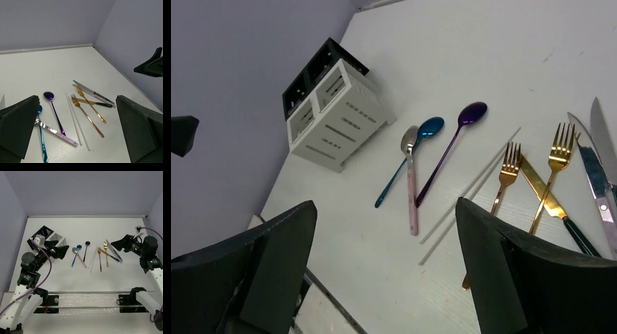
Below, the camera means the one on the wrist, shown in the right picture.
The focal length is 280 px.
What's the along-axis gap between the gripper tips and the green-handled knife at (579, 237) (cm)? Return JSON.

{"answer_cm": 5.4}

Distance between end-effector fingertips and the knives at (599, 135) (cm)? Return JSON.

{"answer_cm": 31.1}

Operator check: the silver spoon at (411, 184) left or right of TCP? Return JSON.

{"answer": "right"}

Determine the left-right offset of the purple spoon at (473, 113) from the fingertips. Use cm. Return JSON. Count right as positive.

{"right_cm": 13.1}

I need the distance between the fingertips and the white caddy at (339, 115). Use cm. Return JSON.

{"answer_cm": 40.2}

